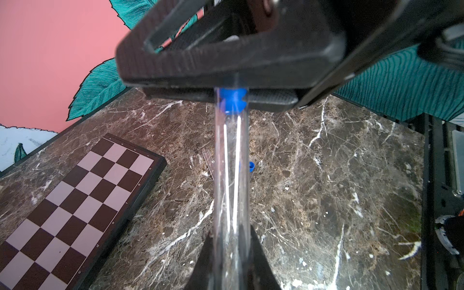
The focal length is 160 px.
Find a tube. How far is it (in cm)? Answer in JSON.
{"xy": [231, 237], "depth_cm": 6.5}
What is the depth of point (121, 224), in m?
0.267
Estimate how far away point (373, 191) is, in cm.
33.1
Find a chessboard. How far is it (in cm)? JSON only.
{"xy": [55, 251], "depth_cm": 23.8}
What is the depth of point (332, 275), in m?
0.257
